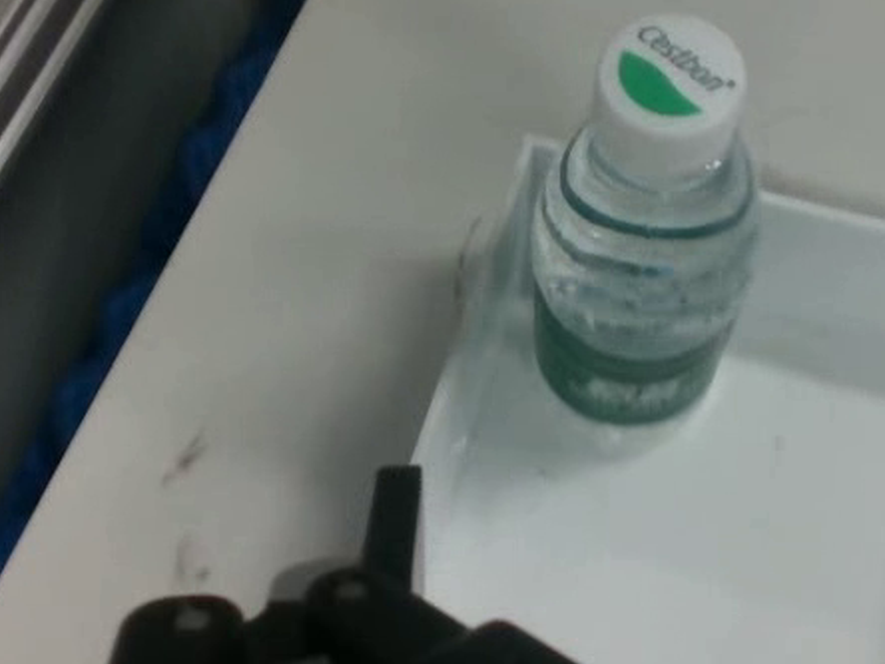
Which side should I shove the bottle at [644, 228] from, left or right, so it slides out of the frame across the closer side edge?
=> left
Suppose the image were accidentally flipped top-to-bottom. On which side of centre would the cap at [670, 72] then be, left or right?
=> right
